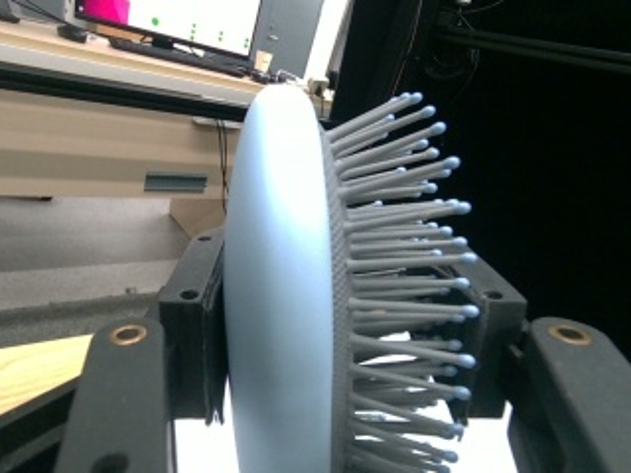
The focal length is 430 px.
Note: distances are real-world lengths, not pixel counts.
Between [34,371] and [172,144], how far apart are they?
3.574 feet

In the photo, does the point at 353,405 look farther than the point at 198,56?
No

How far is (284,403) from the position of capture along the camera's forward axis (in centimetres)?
6.9

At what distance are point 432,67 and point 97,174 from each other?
105.3cm

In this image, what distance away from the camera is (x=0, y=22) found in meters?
1.025

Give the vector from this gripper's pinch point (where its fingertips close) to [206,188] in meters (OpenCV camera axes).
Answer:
(-0.379, -0.173, 1.334)

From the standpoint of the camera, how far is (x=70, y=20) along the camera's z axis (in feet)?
4.137

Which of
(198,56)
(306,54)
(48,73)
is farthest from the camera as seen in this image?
(306,54)

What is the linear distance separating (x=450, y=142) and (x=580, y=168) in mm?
363

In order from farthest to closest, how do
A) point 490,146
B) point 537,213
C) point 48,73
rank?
1. point 490,146
2. point 537,213
3. point 48,73

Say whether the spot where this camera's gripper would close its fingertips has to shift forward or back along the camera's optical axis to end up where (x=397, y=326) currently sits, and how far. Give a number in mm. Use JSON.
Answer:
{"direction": "back", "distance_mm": 28}

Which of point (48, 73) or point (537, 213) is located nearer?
point (48, 73)

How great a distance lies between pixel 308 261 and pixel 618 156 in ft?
3.846

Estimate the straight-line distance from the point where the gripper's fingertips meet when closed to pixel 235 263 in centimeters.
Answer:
4.1

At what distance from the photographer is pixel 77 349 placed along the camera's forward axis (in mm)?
335

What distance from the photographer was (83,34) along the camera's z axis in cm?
111.6

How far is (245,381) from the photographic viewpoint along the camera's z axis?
0.240ft

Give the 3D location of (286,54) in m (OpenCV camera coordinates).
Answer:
(-0.353, -2.210, 5.146)

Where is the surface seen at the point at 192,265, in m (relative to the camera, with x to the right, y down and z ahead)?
(-0.027, 0.006, 0.092)

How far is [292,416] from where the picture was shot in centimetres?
6.9

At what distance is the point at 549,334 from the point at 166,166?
1.370 meters

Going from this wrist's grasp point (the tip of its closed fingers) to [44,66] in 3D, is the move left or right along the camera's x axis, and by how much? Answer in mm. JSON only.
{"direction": "left", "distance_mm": 639}

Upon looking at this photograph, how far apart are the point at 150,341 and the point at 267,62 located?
195.1 centimetres

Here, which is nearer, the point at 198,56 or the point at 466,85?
the point at 466,85

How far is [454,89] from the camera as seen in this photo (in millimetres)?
1309

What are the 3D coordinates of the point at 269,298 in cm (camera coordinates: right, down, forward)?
(-0.8, 1.0, 6.9)

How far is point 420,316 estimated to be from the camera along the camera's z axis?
8.3cm
